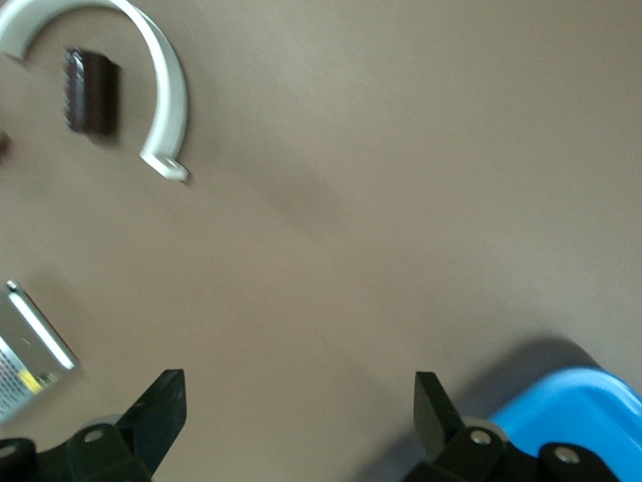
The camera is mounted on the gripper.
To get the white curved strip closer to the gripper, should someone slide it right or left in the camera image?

Right

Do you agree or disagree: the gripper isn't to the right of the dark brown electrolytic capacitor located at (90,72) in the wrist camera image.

Disagree

